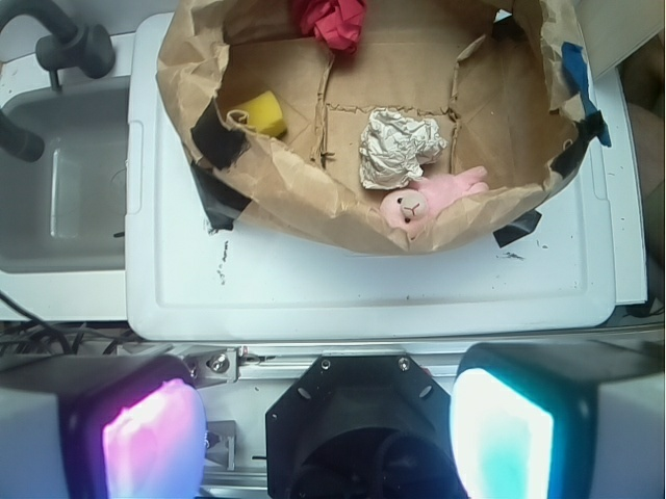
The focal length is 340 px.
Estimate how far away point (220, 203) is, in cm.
24.2
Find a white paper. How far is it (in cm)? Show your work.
Pixel: (399, 142)
Endpoints: (393, 188), (409, 117)
Apparent span = sqrt((409 - 393)**2 + (188 - 117)**2) = 73 px
Actual span ~ 5.1 cm
Depth = focal length * actual span / apparent span = 340 * 5.1 / 73 = 23.8 cm
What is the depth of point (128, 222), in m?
0.291
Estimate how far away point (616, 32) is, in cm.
24.3
